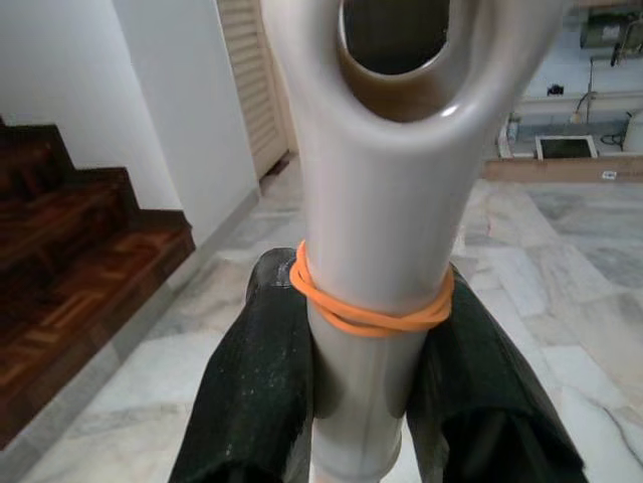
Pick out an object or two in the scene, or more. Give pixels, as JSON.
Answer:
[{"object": "hand brush", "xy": [380, 252]}]

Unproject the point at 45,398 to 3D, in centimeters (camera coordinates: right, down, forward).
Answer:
(-63.1, 36.3, 92.5)

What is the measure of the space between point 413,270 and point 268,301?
0.03 meters

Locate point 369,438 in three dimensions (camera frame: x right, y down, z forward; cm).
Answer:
(0.9, 3.9, 8.0)

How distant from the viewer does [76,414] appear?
997mm

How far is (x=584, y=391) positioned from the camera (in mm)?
904

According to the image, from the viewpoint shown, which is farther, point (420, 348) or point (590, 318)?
point (590, 318)

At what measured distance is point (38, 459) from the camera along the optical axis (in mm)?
912

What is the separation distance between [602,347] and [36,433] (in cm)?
132.3

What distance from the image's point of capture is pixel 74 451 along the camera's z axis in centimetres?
92.4

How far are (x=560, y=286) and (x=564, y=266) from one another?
10.4cm

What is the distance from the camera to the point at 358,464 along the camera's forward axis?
86mm

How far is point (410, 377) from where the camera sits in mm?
71

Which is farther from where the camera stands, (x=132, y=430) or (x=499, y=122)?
(x=132, y=430)

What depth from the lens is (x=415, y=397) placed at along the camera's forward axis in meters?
0.07

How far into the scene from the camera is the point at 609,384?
0.91 metres

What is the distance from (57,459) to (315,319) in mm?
1143

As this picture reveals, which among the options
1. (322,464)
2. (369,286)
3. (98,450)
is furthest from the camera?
(98,450)
